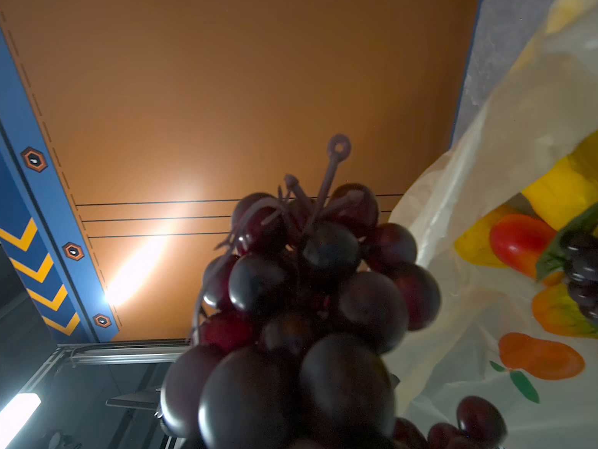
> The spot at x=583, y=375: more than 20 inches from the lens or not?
No.
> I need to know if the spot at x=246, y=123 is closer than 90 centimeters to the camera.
Yes.
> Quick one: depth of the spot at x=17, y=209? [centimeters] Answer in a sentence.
Measured from the camera, the spot at x=17, y=209 is 53.1 centimeters away.
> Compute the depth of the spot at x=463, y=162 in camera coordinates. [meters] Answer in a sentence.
The spot at x=463, y=162 sits 0.130 meters from the camera.
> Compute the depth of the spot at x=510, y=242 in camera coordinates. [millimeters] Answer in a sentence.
In camera coordinates, the spot at x=510, y=242 has a depth of 254 millimeters.
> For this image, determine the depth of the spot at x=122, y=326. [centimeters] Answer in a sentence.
The spot at x=122, y=326 sits 67.8 centimeters from the camera.
